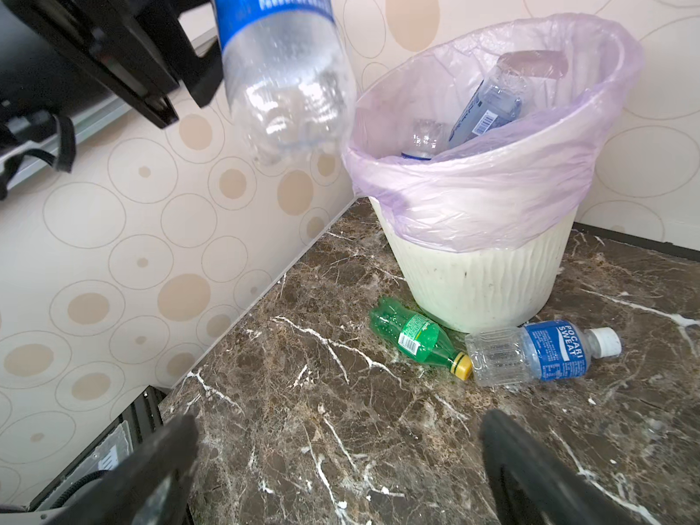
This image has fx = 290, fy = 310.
- proximity winner the spot at pixel 98,385 vs the spot at pixel 27,236: The spot at pixel 27,236.
- the spot at pixel 452,82 depth (from camera): 41.8 cm.
- measured depth of the spot at pixel 285,37: 11.8 cm.
- the spot at pixel 337,65 depth (from camera): 12.5 cm.
- est. distance the spot at pixel 98,385 to the spot at pixel 88,389: 1.6 cm.
- lens-to-spot at pixel 88,389 distance: 54.8 cm.
- the spot at pixel 170,28 camera distance: 16.1 cm.
